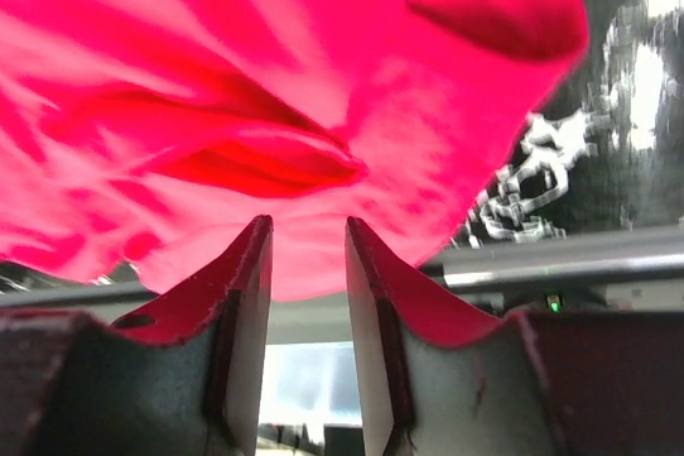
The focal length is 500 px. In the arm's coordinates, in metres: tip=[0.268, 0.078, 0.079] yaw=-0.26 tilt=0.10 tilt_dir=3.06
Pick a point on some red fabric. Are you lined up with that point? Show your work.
Red fabric: pixel (163, 49)
Spot straight below the gripper: (322, 103)
Gap right in the picture ≈ -0.059 m
Gap up in the picture ≈ 0.013 m
Picture right, in the arm's axes = (cos(yaw), sin(yaw)) = (cos(-0.26), sin(-0.26)) = (0.966, -0.257)
Picture up, in the arm's axes = (-sin(yaw), cos(yaw)) = (0.257, 0.966)
Move = gap right * picture right + gap up * picture up = -0.059 * (0.966, -0.257) + 0.013 * (0.257, 0.966) = (-0.054, 0.028) m
New position = tip + move = (0.268, 0.078) + (-0.054, 0.028) = (0.214, 0.106) m
Length of the move = sqrt((-0.054)^2 + 0.028^2) = 0.061 m
Lined up (within 0.02 m)? 0.061 >= 0.02, so no
